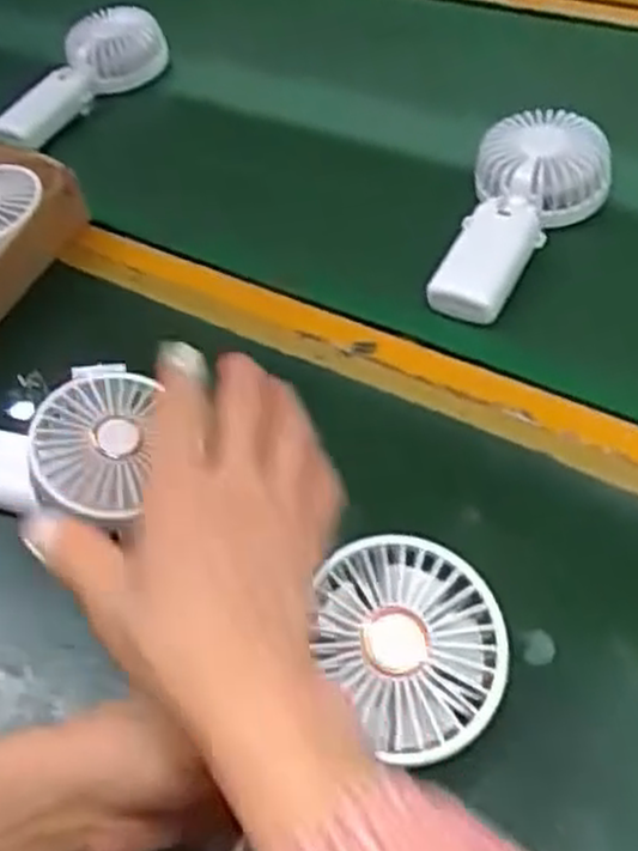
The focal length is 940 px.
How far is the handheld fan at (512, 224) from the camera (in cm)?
60.7
